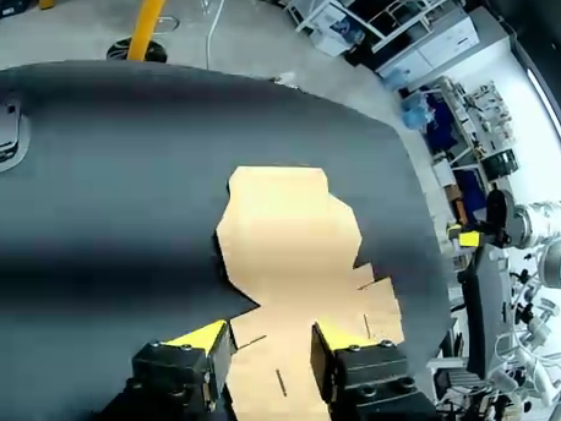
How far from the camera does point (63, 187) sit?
0.203 metres

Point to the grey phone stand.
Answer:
(0, 138)

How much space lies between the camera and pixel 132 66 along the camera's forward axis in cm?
29.8

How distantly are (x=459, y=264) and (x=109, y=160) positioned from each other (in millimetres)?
2747

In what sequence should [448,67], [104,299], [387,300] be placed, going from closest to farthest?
1. [104,299]
2. [387,300]
3. [448,67]

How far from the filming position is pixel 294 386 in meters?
0.280

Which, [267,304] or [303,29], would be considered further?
[303,29]

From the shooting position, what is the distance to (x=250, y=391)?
0.803ft

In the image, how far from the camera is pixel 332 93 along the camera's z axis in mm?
2242

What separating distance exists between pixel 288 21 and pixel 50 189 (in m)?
3.141

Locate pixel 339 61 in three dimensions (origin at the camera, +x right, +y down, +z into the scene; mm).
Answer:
(729, -1824, 2730)

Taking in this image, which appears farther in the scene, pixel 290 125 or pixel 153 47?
pixel 153 47

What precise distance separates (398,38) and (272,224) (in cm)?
393.4

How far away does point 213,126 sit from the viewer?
13.68 inches

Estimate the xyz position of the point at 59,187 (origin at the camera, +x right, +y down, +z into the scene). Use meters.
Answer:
(-0.233, -0.030, 0.199)

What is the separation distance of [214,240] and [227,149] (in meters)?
0.132

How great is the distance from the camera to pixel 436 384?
1.326 m

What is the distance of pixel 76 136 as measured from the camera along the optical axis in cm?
22.5
